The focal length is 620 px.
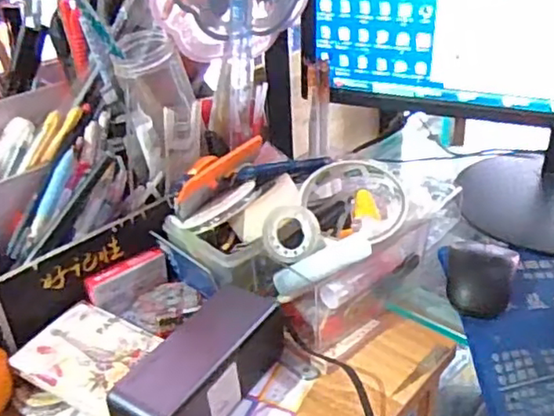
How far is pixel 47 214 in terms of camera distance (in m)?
0.48

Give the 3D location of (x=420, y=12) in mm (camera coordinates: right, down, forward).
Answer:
(134, -184, 576)

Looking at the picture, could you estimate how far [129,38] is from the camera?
20.14 inches

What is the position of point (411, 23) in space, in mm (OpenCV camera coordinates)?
(128, -175, 585)

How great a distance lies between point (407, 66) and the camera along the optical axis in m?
0.61

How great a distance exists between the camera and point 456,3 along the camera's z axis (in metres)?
0.56

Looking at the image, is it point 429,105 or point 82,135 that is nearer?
point 82,135

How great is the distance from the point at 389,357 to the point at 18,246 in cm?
29.4

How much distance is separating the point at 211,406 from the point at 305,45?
0.38 metres

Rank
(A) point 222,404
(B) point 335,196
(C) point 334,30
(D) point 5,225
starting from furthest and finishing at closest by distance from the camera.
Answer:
(C) point 334,30 → (B) point 335,196 → (D) point 5,225 → (A) point 222,404

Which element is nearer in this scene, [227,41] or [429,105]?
[227,41]

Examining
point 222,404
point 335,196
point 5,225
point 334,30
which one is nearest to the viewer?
point 222,404

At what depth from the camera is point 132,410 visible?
376mm

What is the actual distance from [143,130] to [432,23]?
291 millimetres

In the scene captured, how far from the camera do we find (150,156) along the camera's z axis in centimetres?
49.3

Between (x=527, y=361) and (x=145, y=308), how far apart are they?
11.71 inches

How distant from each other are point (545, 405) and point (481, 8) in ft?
1.12

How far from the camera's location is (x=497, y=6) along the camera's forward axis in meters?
0.55

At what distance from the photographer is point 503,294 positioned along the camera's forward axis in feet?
1.59

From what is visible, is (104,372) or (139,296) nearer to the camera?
(104,372)

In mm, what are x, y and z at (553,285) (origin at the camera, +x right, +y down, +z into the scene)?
(229, 64, 509)

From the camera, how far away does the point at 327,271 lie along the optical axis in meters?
0.44

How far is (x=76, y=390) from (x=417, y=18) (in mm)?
434
